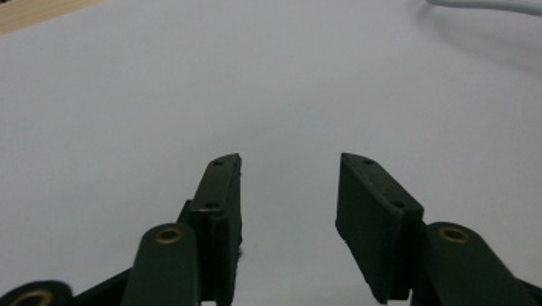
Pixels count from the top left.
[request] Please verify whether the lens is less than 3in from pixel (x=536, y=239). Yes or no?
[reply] no
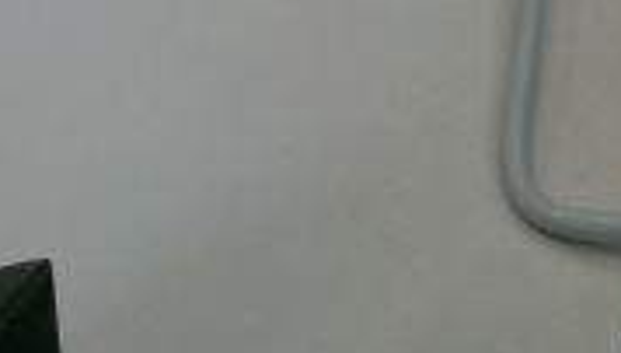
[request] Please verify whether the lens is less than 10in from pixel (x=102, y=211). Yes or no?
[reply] yes
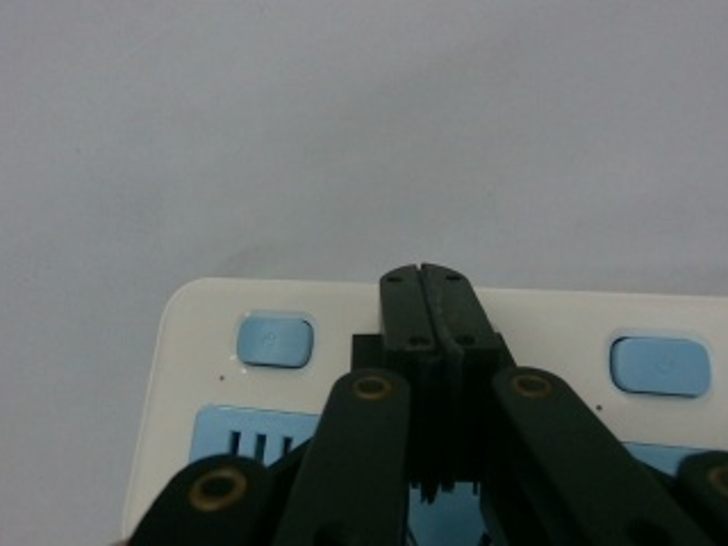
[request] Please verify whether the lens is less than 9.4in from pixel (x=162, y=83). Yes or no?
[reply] yes
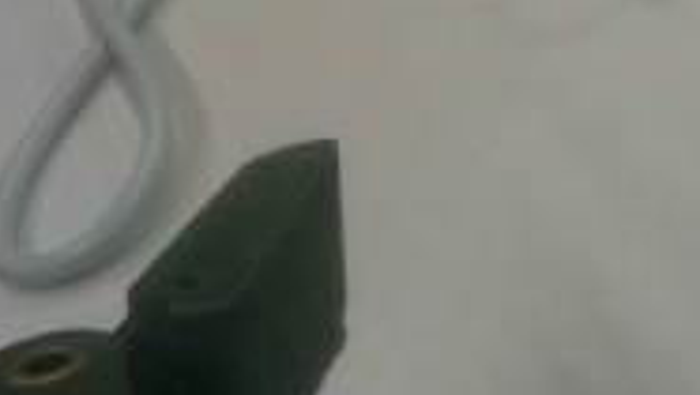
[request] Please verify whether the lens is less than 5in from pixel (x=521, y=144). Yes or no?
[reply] no
